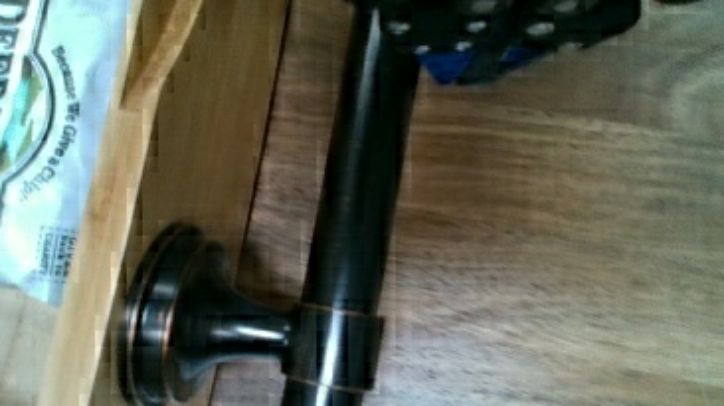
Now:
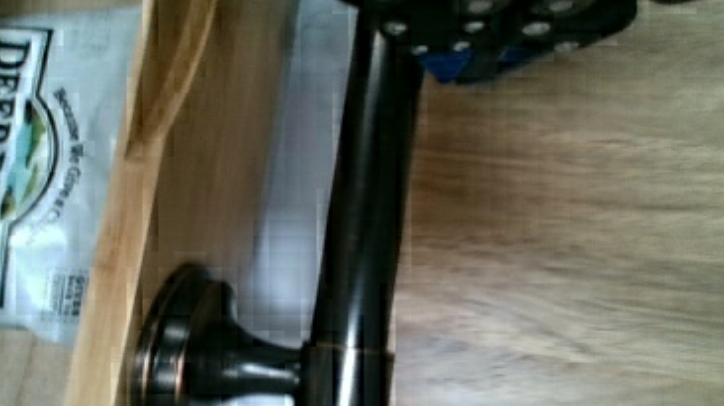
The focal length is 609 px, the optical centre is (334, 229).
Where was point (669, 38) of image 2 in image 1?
out of view
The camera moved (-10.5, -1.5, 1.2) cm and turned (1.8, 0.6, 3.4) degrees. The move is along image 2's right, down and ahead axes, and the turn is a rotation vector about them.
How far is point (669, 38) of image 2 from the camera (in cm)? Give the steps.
Same point in image 1: out of view, so can't triangulate
Depth ≈ 23.3 cm
